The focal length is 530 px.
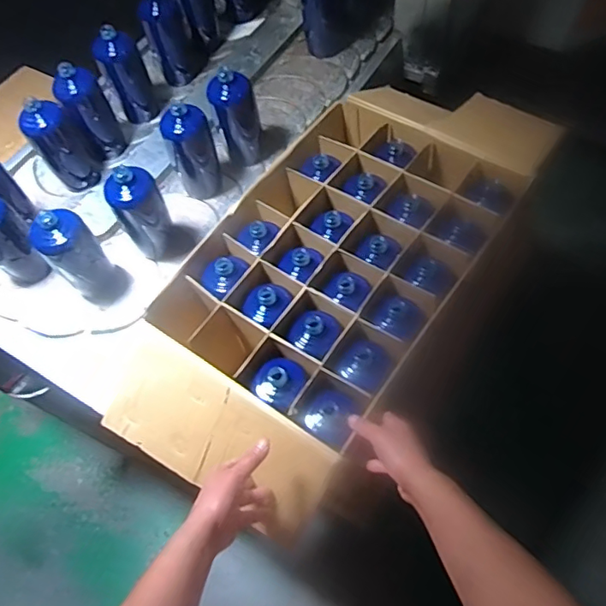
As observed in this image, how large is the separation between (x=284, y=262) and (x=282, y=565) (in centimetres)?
82.6

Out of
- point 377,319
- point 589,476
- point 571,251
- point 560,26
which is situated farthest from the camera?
point 571,251

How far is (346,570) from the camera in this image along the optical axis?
1233mm

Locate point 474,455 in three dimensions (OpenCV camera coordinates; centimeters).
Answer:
(69.7, 62.0, 210.9)

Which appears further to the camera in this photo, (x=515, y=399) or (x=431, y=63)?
(x=515, y=399)

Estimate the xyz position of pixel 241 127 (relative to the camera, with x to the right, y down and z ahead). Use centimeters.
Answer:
(-11.6, -33.3, 101.6)

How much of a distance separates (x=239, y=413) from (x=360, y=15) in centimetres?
96.2

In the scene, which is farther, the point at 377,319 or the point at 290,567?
the point at 290,567

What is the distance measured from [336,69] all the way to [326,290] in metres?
0.609

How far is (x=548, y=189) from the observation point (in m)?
1.940

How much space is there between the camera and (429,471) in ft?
1.773

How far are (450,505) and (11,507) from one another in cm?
133.4

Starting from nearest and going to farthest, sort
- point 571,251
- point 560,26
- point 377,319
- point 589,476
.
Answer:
point 377,319 < point 560,26 < point 589,476 < point 571,251

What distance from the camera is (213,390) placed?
2.367 feet

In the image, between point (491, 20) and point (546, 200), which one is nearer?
point (491, 20)

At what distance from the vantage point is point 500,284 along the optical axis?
6.842 feet

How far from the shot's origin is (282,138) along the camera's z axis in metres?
1.095

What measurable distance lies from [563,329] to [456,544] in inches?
67.35

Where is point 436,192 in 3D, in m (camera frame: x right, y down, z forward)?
(0.213, -0.176, 0.838)

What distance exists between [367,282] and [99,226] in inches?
20.98

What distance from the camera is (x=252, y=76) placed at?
3.850ft

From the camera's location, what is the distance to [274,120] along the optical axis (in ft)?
3.639

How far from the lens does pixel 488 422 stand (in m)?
2.095
